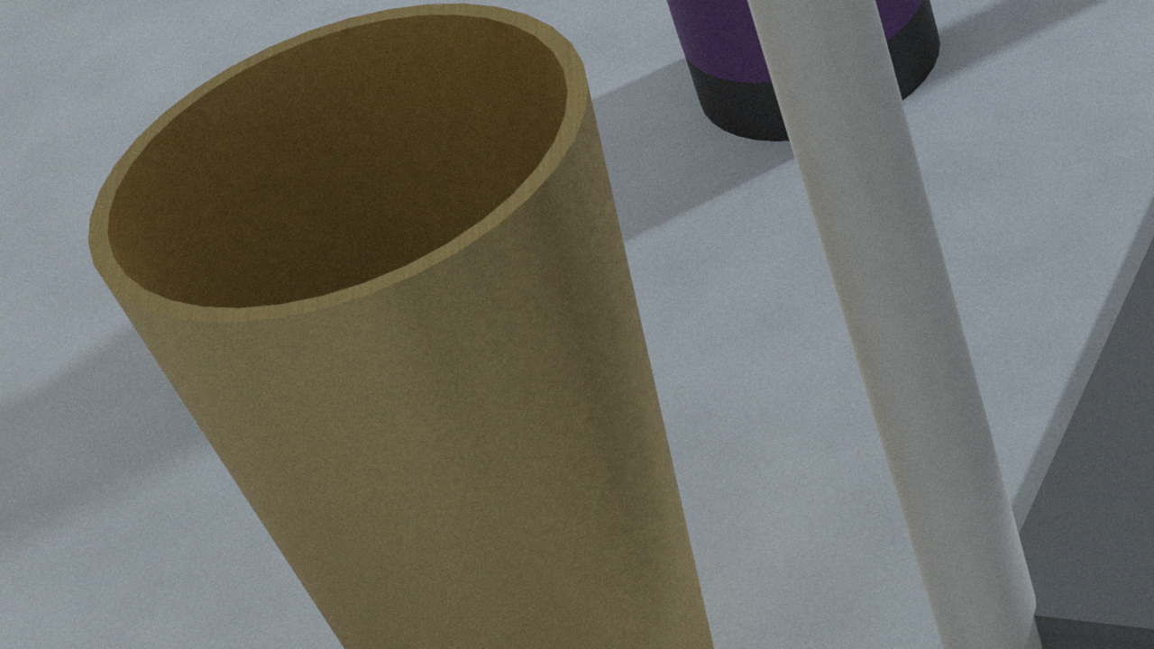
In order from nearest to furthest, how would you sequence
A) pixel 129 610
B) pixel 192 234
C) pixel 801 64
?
pixel 801 64
pixel 192 234
pixel 129 610

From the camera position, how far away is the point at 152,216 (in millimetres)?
411

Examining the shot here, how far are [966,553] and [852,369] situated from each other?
3.94 inches

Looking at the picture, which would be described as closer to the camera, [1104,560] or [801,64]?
[801,64]

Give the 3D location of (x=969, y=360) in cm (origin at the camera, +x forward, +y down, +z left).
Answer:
(39.3, 0.5, -5.6)

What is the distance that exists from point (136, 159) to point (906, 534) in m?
0.146

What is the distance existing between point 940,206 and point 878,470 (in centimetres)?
7.6

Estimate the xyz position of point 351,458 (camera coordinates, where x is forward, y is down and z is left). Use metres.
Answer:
(0.382, 0.019, 0.031)

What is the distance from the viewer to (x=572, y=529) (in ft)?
1.318

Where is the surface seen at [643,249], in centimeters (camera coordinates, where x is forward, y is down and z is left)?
(55.3, -1.5, -1.3)

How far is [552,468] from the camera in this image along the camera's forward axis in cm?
39.3

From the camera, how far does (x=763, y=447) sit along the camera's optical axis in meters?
0.494

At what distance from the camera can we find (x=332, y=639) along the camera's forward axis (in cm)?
48.7

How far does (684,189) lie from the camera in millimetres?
565

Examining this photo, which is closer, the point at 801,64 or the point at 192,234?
the point at 801,64

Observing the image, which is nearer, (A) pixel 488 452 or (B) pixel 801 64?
(B) pixel 801 64

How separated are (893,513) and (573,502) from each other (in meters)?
0.089

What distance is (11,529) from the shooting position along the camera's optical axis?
54.1 centimetres

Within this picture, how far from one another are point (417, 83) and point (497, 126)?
1.4 centimetres

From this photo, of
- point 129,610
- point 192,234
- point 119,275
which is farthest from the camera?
point 129,610

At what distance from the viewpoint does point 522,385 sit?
1.254 ft

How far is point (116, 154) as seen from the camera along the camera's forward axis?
646 millimetres

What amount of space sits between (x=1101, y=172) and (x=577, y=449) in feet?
0.568
